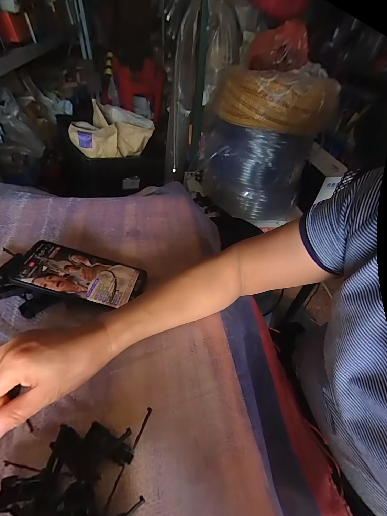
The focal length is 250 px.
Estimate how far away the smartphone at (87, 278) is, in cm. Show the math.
Edge pixels: (23, 259), (139, 293)
Physical size parallel to the image plane ≈ 16.8 cm
Size in the image = √((139 - 23)² + (293 - 259)²) = 121 px
Depth = focal length · physical size / size in the image = 250 · 16.8 / 121 = 34.7 cm
